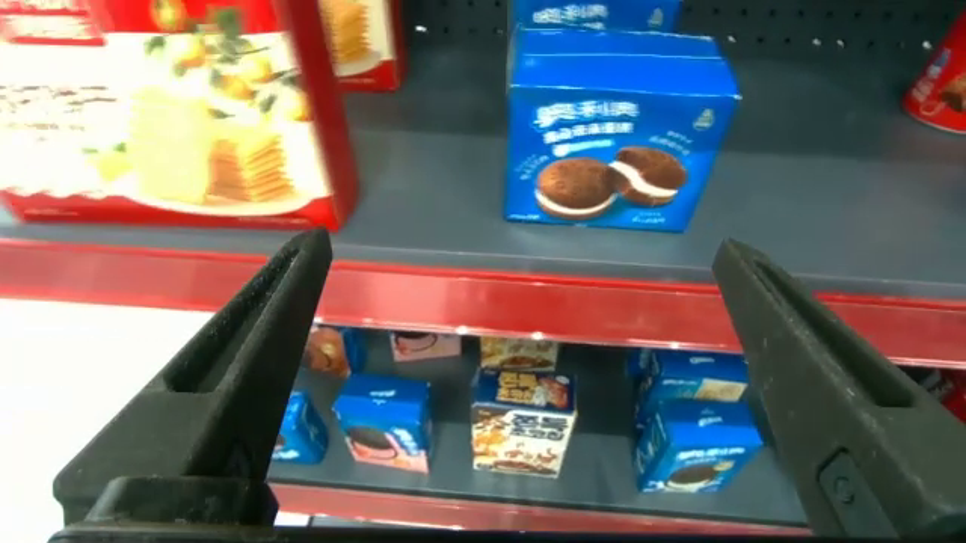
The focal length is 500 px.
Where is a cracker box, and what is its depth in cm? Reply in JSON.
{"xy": [524, 401], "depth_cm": 50.5}
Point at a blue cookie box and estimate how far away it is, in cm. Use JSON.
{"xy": [702, 432], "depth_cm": 51.0}
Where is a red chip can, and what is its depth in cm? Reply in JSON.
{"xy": [933, 103], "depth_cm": 38.3}
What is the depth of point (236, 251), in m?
0.294
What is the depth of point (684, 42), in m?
0.270
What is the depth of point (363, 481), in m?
0.600
